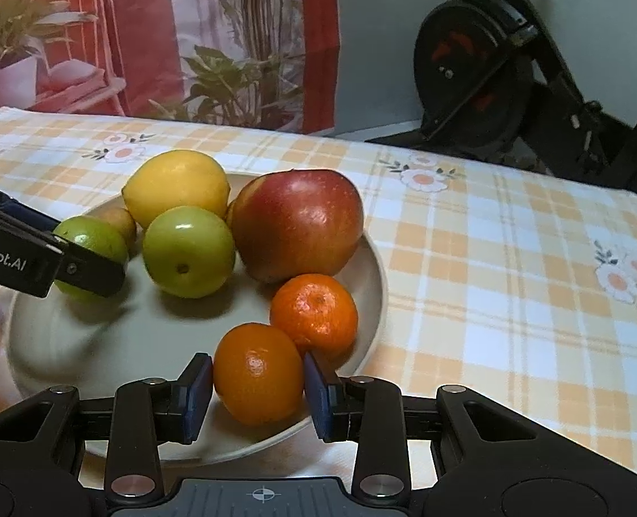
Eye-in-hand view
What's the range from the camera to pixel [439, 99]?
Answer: The depth is 123.2 cm.
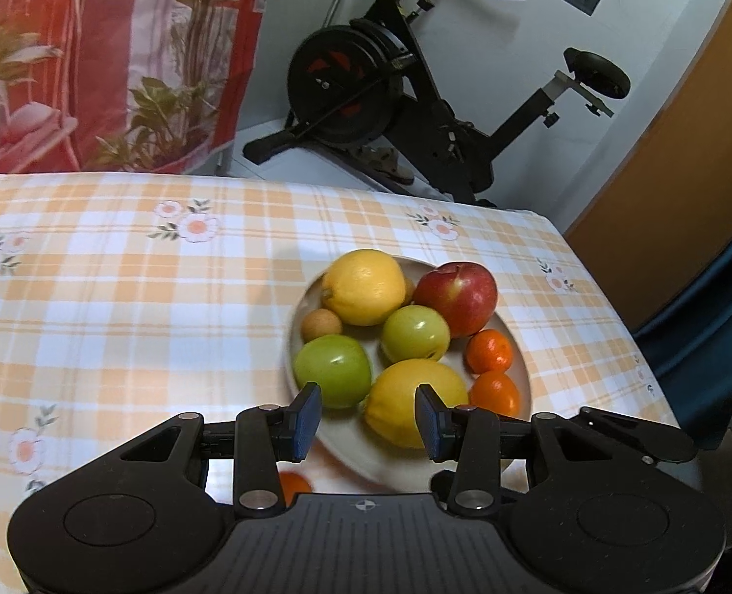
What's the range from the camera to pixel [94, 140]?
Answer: The depth is 46.2 cm.
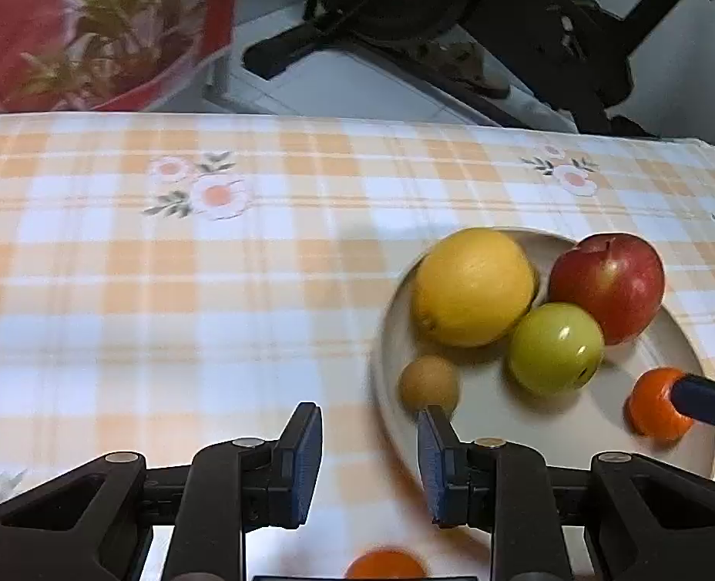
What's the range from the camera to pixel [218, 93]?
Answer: The depth is 106.8 cm.
